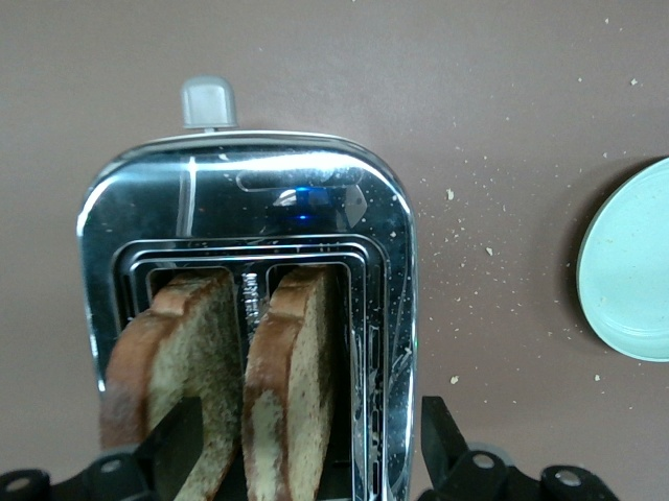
If this photo were printed on thin paper and viewed from the front, which side would the blue plate at [623, 260] be on, right or left?
Options: left | right
=> right
If the arm reached for the image centre instead of the blue plate at [623, 260], which way would it be off from the blue plate at [623, 260], right or left?
Options: left | right
=> left
